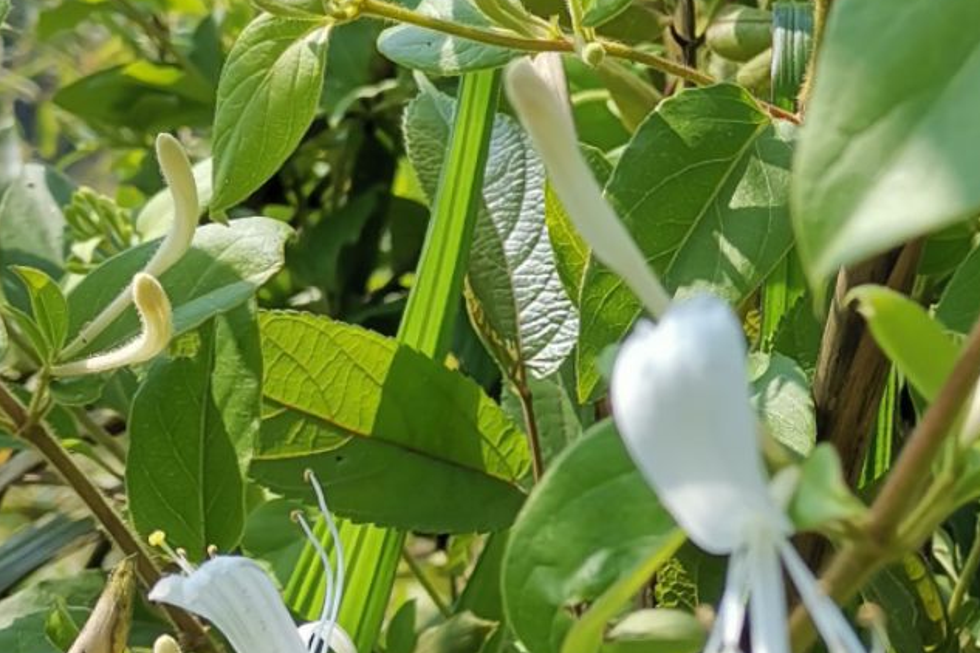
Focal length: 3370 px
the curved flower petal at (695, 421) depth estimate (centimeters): 21.4
